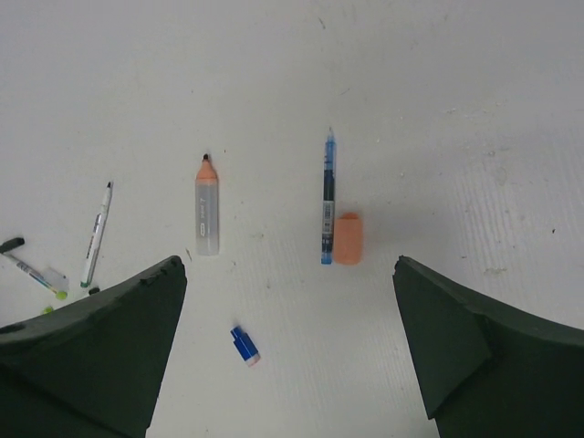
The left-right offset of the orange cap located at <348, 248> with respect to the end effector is 4.8 centimetres to the right.
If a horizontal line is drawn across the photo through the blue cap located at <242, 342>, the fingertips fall above it.
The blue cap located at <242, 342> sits 23.3 centimetres from the gripper's fingertips.
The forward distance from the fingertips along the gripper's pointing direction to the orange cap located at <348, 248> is 9.4 centimetres.
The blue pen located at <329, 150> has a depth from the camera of 32.2 centimetres.
